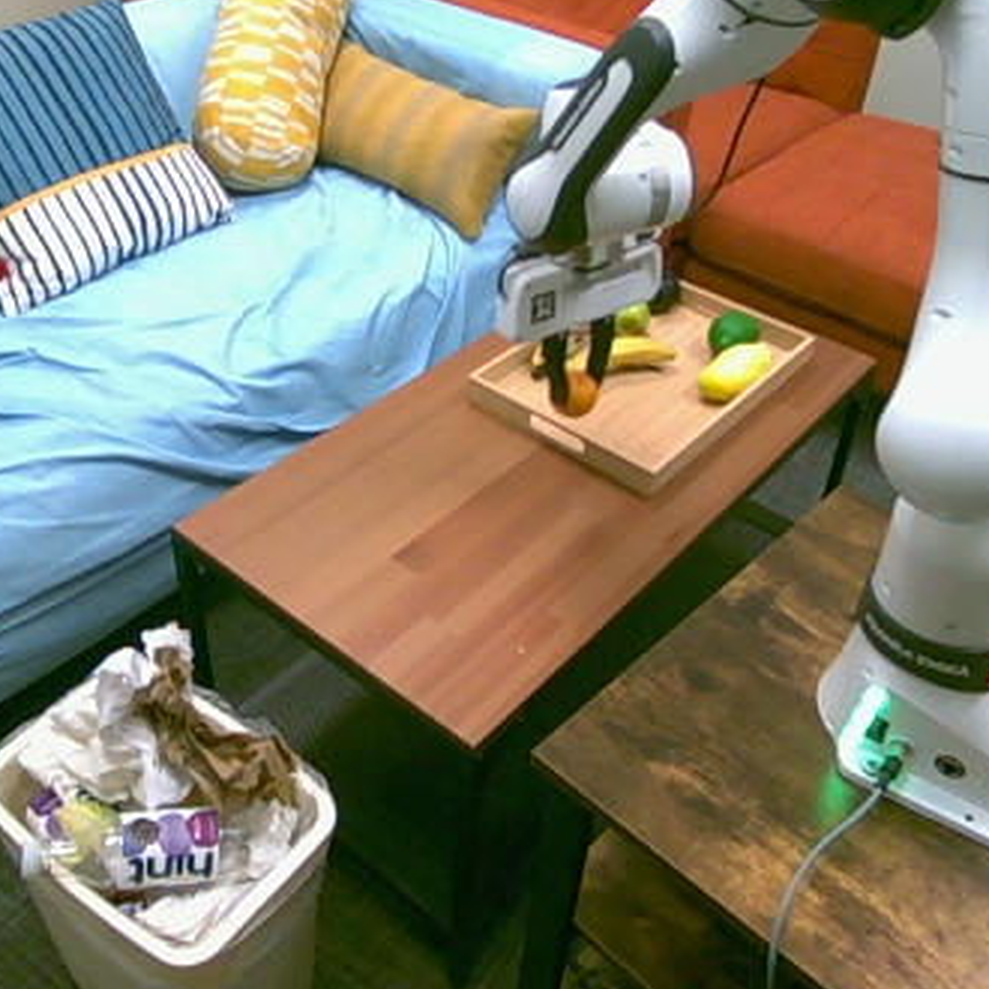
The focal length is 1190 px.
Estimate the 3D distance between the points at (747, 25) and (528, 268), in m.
0.377
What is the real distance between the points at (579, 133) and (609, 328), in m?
0.340
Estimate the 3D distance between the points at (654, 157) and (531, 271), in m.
0.180
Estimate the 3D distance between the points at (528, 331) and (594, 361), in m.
0.129
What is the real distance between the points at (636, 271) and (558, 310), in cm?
10.6
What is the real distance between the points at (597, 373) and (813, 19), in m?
0.512
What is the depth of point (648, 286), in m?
1.292
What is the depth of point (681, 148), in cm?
109.2
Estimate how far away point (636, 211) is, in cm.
108.2
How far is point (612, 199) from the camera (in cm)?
106.3
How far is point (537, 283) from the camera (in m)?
1.206
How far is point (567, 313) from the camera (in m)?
1.244
